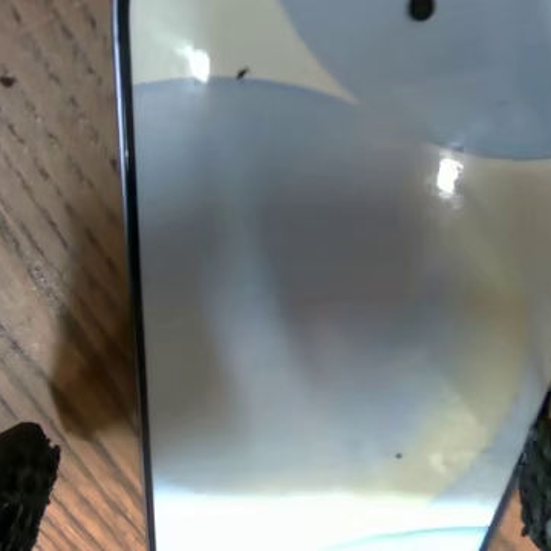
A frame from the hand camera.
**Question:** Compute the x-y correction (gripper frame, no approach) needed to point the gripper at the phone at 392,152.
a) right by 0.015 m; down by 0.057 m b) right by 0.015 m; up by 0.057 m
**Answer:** b)

